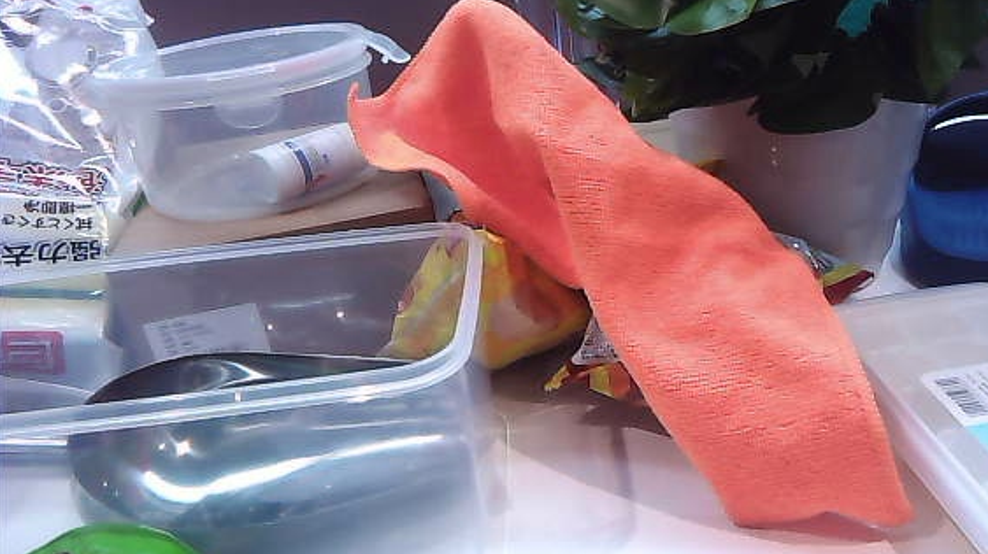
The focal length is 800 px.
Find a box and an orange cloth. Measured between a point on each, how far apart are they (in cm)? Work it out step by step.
Box: pixel (330, 491), depth ≈ 28.4 cm
Orange cloth: pixel (736, 348), depth ≈ 31.2 cm
Offset in the image plane ≈ 15.8 cm
Depth offset = 31.2 − 28.4 = 2.8 cm
Total distance = √(offset in the image plane² + depth offset²) = √(15.8² + 2.8²) = 16.0 cm
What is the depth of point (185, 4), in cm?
66.2
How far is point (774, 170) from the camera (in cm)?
42.8
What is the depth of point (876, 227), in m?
0.467
